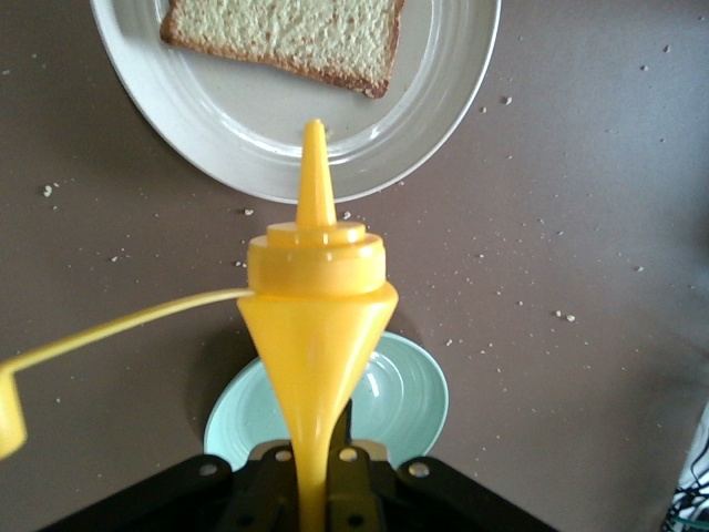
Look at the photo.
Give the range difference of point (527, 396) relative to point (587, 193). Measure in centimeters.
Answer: Seen from the camera, point (527, 396) lies further off than point (587, 193) by about 9.8 centimetres.
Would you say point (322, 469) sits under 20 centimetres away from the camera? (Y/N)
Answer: Y
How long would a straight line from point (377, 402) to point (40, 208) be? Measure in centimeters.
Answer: Measured in 3D, the distance from point (377, 402) to point (40, 208) is 27.9 centimetres.
